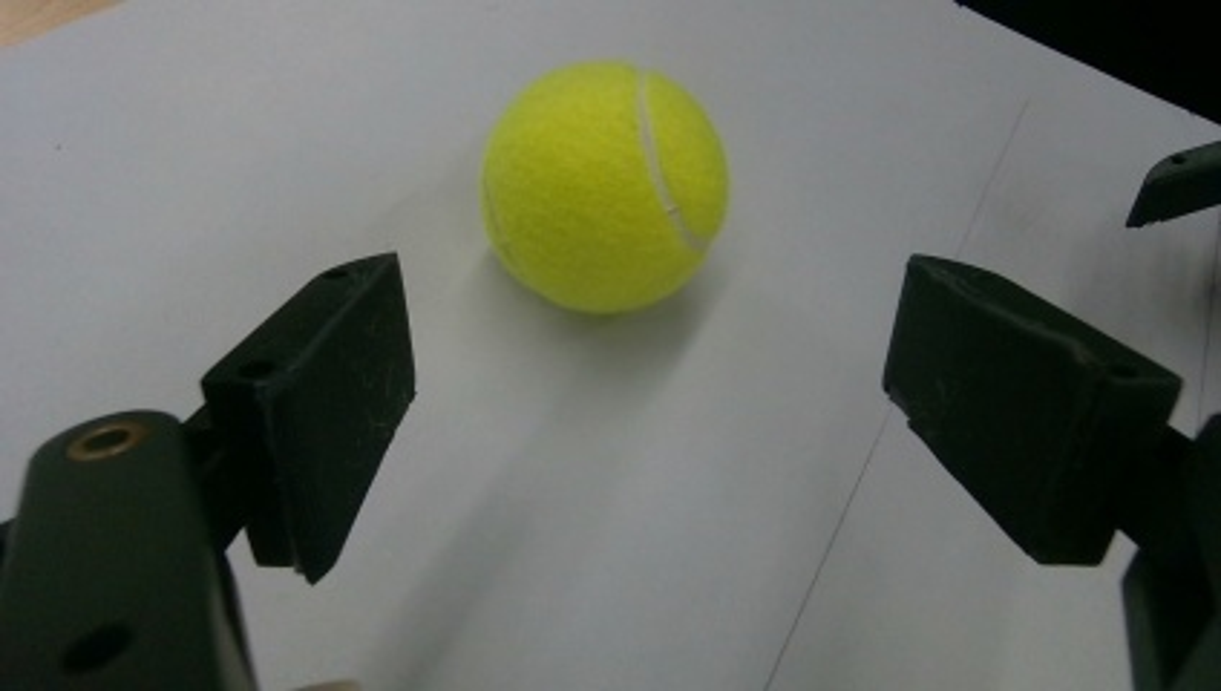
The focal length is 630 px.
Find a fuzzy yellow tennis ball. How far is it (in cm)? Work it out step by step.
Location: (603, 162)
Endpoints: (604, 64), (604, 312)
Span in pixels = 312 - 64 = 248 px
Actual span ≈ 6.1 cm
Depth = focal length · actual span / span in pixels = 630 · 6.1 / 248 = 15.5 cm
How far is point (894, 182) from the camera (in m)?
0.250
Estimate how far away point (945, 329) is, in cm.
9.0
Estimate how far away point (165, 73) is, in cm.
21.3
